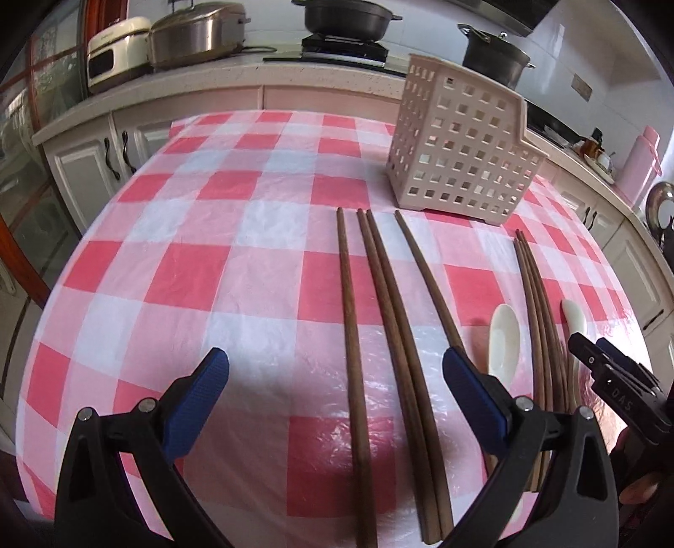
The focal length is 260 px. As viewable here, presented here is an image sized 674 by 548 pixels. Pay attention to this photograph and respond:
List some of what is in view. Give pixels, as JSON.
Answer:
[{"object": "steel cooker", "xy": [195, 36]}, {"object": "cream appliance", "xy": [115, 57]}]

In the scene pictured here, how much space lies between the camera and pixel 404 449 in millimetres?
115

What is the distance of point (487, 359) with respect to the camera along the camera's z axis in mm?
141

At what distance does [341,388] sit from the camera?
134mm

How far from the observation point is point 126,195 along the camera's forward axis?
0.708 ft

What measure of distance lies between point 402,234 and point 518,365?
5.81 inches

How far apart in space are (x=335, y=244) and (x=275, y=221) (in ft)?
0.18

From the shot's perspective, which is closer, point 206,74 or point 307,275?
point 307,275

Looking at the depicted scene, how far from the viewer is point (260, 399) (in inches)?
4.88

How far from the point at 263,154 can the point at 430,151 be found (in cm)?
19.6

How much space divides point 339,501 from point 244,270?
0.512 ft

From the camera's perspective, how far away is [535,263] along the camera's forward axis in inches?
8.82

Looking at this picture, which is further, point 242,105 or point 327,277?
point 242,105

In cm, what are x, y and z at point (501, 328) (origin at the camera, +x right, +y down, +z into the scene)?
(11.3, 3.5, 15.0)

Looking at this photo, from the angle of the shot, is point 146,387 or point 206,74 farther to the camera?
point 206,74

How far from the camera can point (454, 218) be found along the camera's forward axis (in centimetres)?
25.0

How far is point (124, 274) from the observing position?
0.16m

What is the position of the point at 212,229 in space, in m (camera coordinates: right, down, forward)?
(-0.101, -0.039, 0.195)
